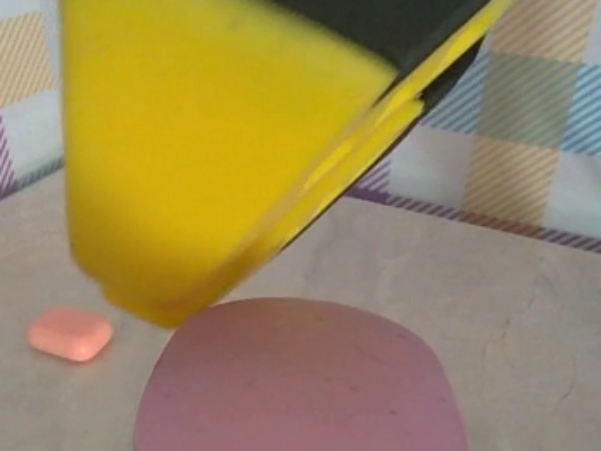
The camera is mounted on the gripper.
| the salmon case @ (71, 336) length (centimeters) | 6.3 |
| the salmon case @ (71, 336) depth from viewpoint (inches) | 19.8 |
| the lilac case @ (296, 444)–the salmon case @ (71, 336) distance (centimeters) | 46.1 |
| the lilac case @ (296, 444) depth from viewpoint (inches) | 2.8 |
